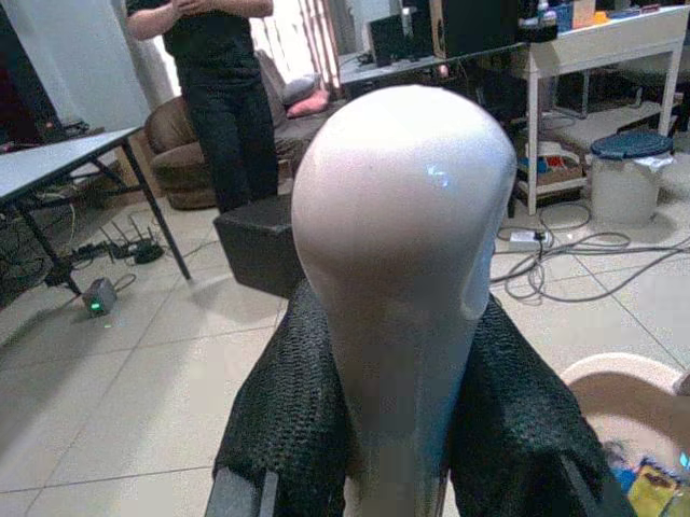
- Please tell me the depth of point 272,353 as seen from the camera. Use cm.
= 6.7
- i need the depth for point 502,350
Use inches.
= 2.6
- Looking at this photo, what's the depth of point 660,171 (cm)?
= 132.3
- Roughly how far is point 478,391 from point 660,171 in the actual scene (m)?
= 1.588
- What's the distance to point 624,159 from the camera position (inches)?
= 52.1
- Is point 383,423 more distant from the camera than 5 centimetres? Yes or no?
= Yes.
